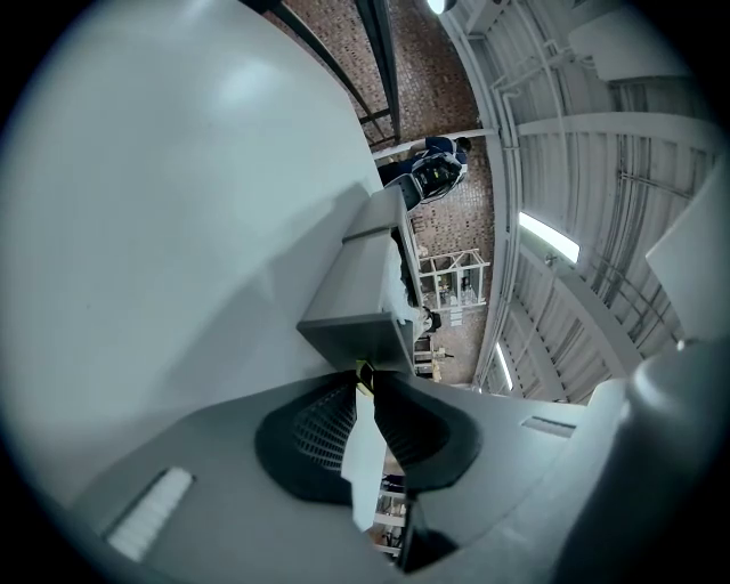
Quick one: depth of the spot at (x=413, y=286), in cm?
18.4
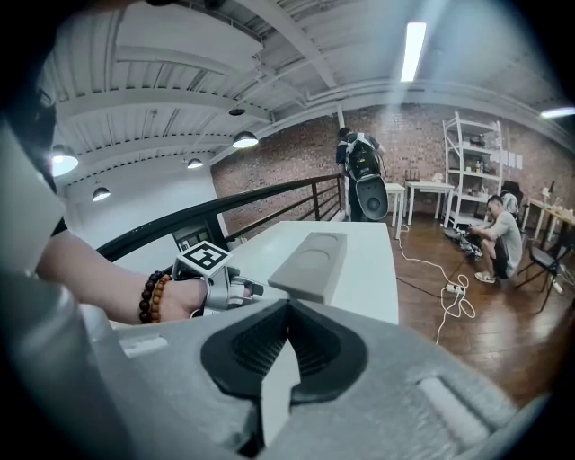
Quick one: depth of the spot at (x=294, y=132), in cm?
280.8
